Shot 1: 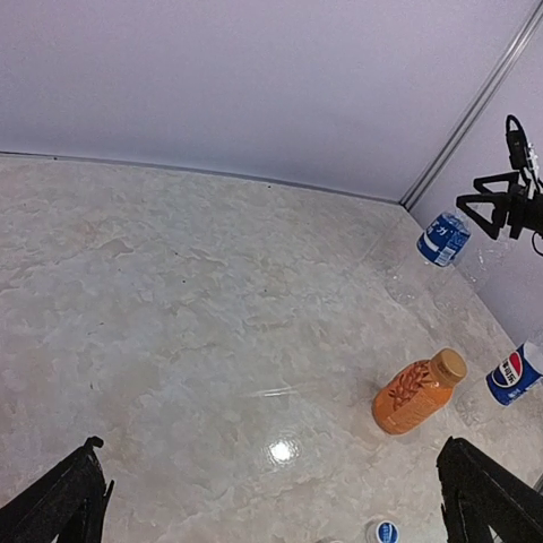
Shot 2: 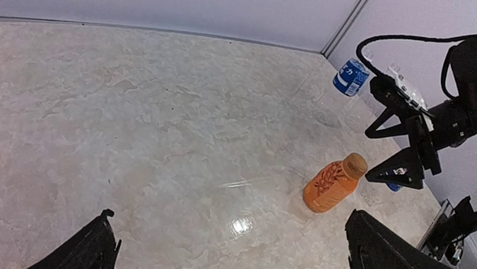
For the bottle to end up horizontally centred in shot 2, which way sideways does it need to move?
Left
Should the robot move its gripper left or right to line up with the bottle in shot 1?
Right
